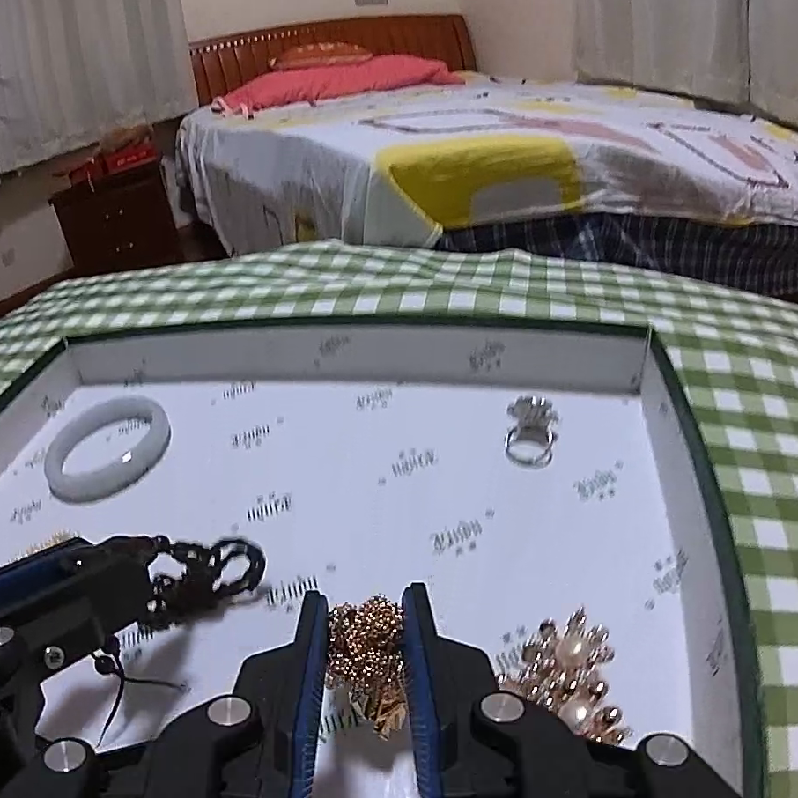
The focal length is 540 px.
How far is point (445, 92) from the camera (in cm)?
133.5
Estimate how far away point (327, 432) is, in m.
0.238
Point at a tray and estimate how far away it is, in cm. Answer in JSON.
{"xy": [345, 445], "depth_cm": 23.0}
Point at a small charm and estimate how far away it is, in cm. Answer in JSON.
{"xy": [532, 440], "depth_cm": 21.6}
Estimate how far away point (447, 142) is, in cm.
45.2
